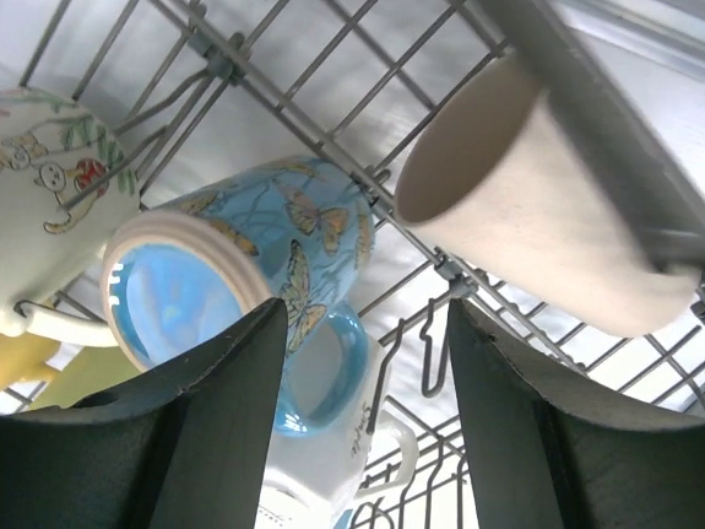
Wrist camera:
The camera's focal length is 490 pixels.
In image terms, which way, left or right, should the gripper shift to go from the cream mug at (49, 149) over to the beige cup at (495, 188)?
right
To crop this photo so the beige cup at (495, 188) is cut out but the cream mug at (49, 149) stays in, which side should be trimmed: right or left?
right
